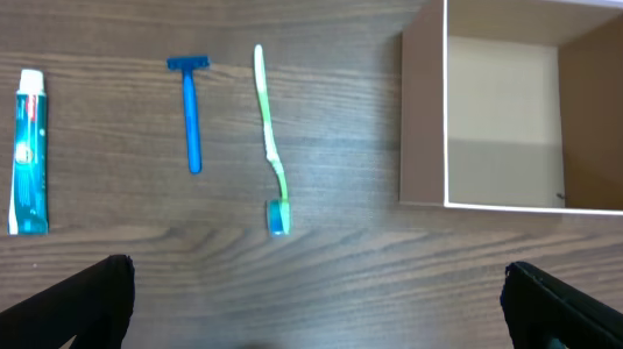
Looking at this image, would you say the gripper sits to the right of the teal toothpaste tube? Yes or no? yes
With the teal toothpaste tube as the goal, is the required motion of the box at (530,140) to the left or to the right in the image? left
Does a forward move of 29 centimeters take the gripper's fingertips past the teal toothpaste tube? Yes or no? yes
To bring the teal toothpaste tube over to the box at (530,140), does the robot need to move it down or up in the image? up
